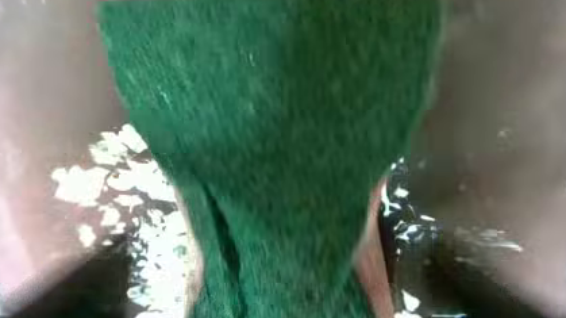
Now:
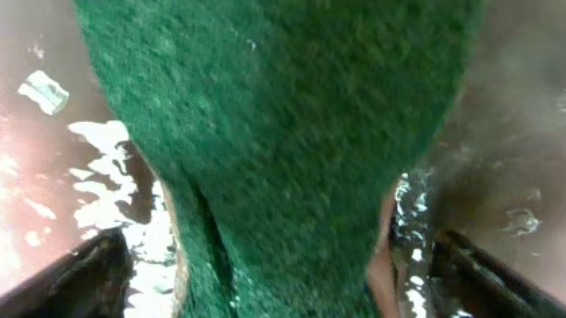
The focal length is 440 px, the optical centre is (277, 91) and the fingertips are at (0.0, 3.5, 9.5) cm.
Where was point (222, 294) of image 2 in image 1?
[231, 282]
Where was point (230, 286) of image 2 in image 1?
[238, 274]
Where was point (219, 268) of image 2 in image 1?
[228, 259]
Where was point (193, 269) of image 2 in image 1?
[207, 260]
